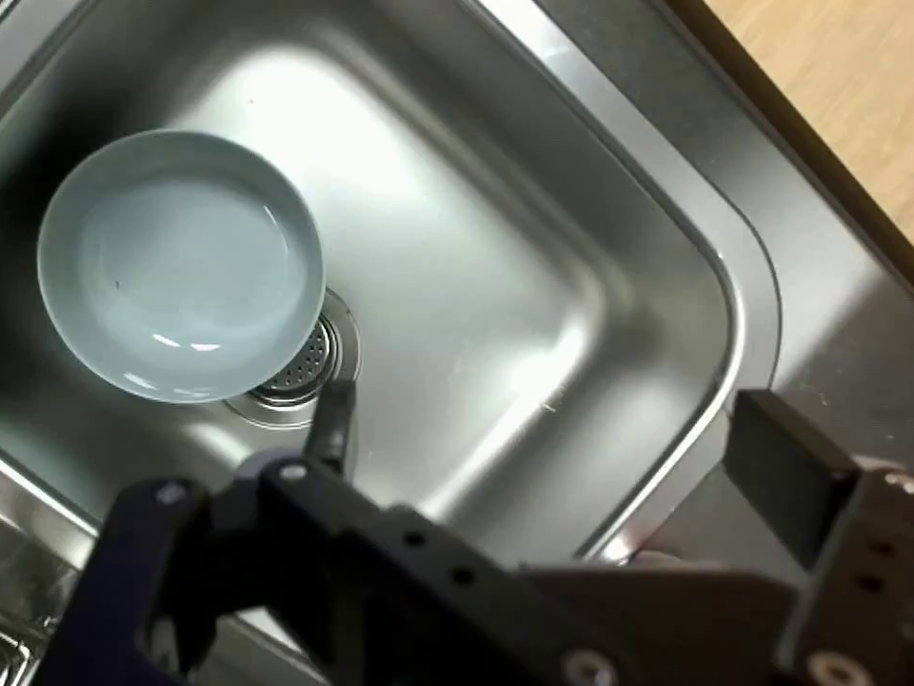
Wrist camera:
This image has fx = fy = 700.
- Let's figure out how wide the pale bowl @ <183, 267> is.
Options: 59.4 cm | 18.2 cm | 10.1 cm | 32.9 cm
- 18.2 cm
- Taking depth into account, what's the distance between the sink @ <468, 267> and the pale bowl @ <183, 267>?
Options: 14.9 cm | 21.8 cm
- 21.8 cm
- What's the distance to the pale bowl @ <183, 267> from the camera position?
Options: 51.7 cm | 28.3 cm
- 51.7 cm
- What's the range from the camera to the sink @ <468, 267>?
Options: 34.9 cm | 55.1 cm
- 55.1 cm
